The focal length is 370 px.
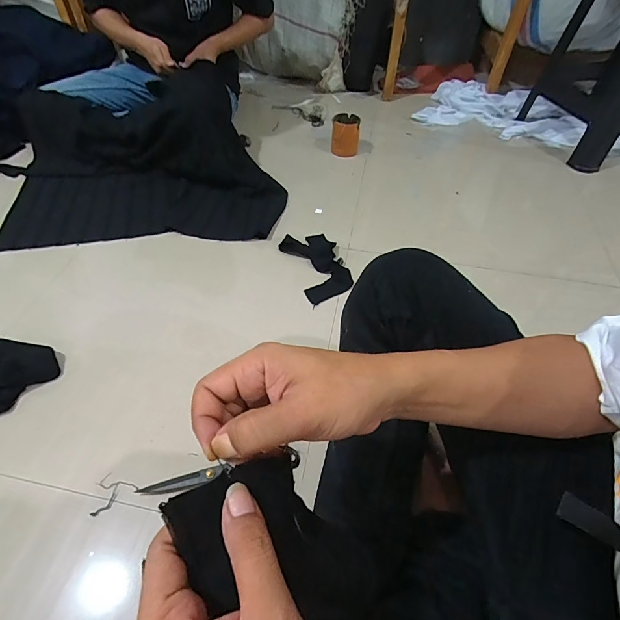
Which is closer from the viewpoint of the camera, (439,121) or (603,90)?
(603,90)

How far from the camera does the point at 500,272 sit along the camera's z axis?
2.724 ft

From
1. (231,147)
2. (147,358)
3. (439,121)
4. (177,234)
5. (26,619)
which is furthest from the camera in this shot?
(439,121)

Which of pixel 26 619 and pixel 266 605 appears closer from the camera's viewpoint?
pixel 266 605

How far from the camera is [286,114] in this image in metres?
1.273

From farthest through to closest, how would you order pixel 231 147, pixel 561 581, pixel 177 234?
pixel 231 147 > pixel 177 234 > pixel 561 581

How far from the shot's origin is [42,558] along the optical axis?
1.585 ft

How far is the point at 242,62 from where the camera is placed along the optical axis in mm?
1396

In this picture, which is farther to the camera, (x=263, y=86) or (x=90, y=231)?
(x=263, y=86)

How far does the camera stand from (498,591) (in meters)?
0.329

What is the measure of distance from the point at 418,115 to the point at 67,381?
1277mm

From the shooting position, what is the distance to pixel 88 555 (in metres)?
0.484

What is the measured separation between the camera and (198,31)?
99.3 cm

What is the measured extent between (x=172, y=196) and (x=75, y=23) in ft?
2.652

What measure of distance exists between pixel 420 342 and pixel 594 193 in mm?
1139

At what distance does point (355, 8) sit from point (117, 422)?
1346mm

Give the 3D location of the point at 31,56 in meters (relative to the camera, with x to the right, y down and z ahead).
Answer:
(-0.744, -0.676, 0.996)

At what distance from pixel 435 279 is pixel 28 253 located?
86.1cm

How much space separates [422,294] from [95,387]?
21.92 inches

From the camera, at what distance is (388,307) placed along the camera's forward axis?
41.3cm

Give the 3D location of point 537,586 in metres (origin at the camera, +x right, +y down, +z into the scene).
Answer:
(0.197, 0.239, 0.322)

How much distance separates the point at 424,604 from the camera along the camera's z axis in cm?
37.8

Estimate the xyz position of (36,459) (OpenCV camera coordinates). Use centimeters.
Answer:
(-40.7, 22.1, 55.4)
